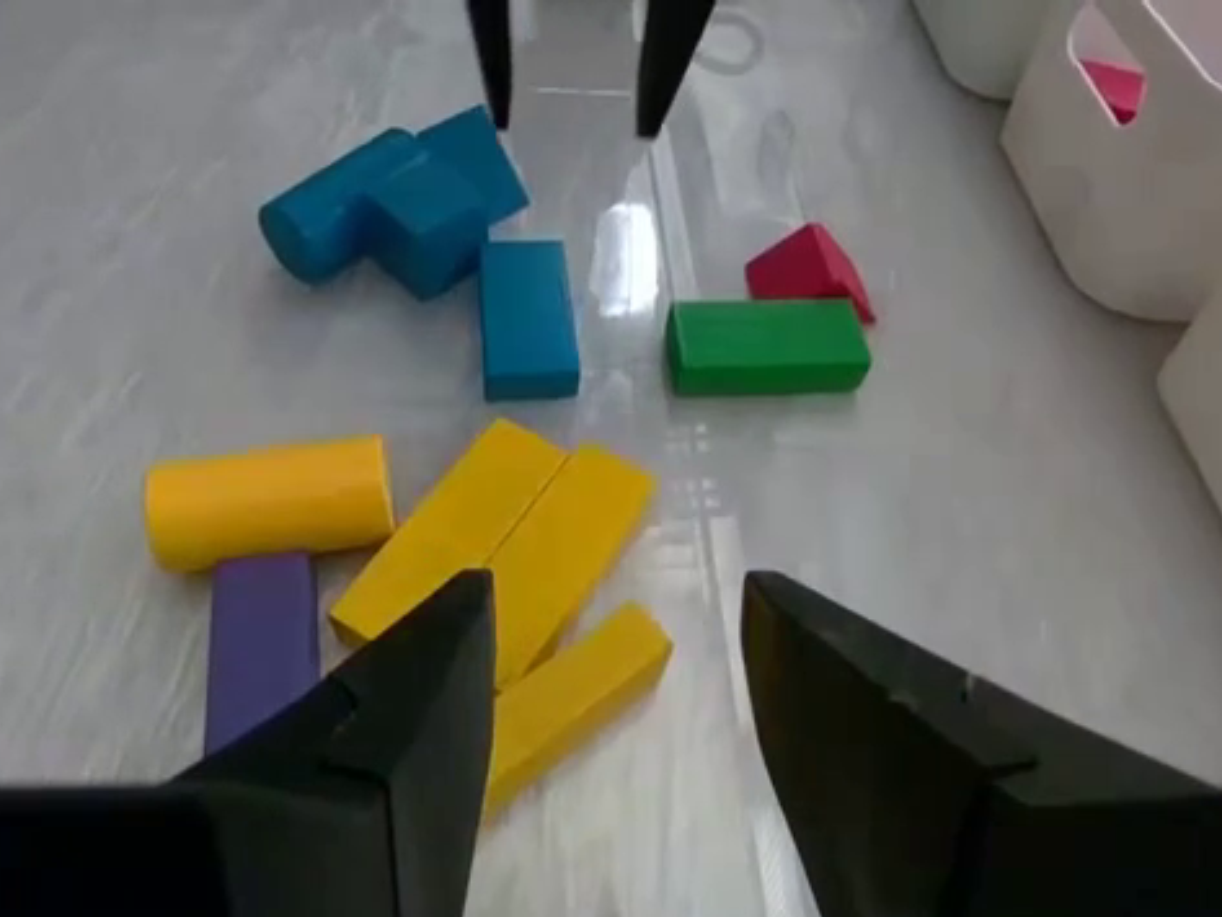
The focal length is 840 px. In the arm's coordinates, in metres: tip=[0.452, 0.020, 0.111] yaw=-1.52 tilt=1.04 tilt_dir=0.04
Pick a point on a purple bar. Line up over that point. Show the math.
Purple bar: at (262, 644)
Going straight down, the gripper lands at: (576, 834)
Gap right in the picture ≈ -0.076 m
Gap up in the picture ≈ 0.039 m
Picture right, in the arm's axes = (cos(yaw), sin(yaw)) = (cos(-1.52), sin(-1.52)) = (0.051, -0.999)
Picture up, in the arm's axes = (-sin(yaw), cos(yaw)) = (0.999, 0.051)
Move = gap right × picture right + gap up × picture up = -0.076 × (0.051, -0.999) + 0.039 × (0.999, 0.051) = (0.035, 0.078) m
Target = tip + move = (0.452, 0.020) + (0.035, 0.078) = (0.487, 0.098) m
Distance to move = √(0.035² + 0.078²) = 0.085 m
Lined up before moving (within 0.02 m)? 0.085 ≥ 0.02, so no
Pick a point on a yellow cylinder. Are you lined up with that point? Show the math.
Yellow cylinder: at (269, 497)
Going straight down, the gripper lands at: (576, 834)
Gap right in the picture ≈ -0.077 m
Gap up in the picture ≈ 0.073 m
Picture right, in the arm's axes = (cos(yaw), sin(yaw)) = (cos(-1.52), sin(-1.52)) = (0.051, -0.999)
Picture up, in the arm's axes = (-sin(yaw), cos(yaw)) = (0.999, 0.051)
Move = gap right × picture right + gap up × picture up = -0.077 × (0.051, -0.999) + 0.073 × (0.999, 0.051) = (0.069, 0.081) m
Target = tip + move = (0.452, 0.020) + (0.069, 0.081) = (0.521, 0.101) m
Distance to move = √(0.069² + 0.081²) = 0.106 m
Lined up (within 0.02 m)? 0.106 ≥ 0.02, so no
